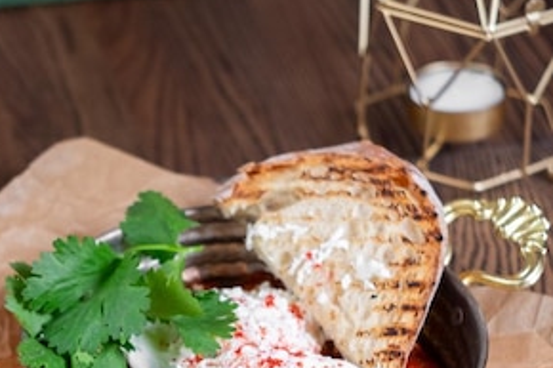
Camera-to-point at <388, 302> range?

In this image, the depth of the point at <388, 302> is roughly 38.2 inches.

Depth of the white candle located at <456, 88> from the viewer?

The white candle located at <456, 88> is at a depth of 47.2 inches.

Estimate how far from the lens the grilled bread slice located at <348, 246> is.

From the viewpoint of this photo, the grilled bread slice located at <348, 246> is 39.0 inches away.

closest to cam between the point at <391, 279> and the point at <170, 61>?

Out of the point at <391, 279> and the point at <170, 61>, closest to the camera is the point at <391, 279>.

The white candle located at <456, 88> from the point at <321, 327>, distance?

The actual distance between the white candle located at <456, 88> and the point at <321, 327> is close to 10.0 inches.

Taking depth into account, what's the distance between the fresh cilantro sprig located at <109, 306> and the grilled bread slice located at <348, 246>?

A straight line from the fresh cilantro sprig located at <109, 306> to the grilled bread slice located at <348, 246> would be 3.7 inches long.

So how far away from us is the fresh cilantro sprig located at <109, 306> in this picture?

From the lens, the fresh cilantro sprig located at <109, 306> is about 38.2 inches away.

